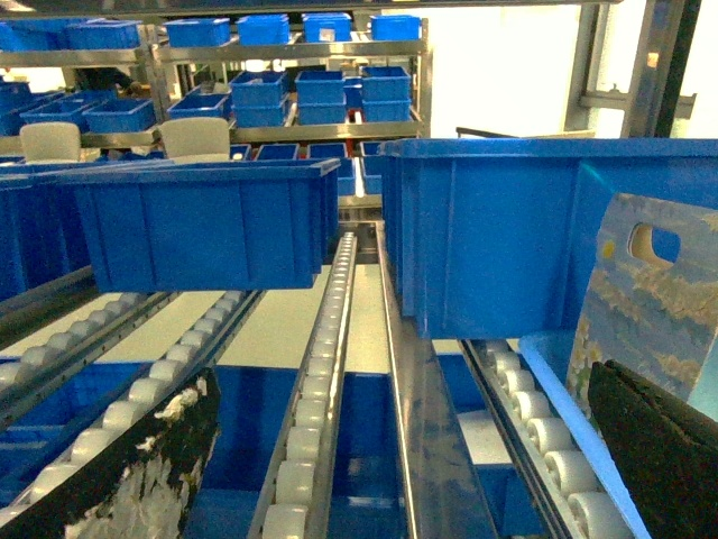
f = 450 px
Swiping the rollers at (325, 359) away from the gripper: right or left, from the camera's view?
left
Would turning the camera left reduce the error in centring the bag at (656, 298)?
no
